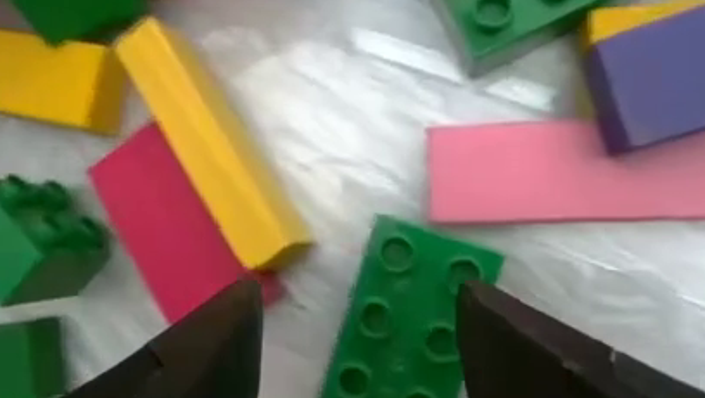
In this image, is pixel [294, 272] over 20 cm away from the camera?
No.
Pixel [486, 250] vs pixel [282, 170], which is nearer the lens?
pixel [486, 250]
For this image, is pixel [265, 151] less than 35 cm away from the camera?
Yes.
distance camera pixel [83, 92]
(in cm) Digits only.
16.0
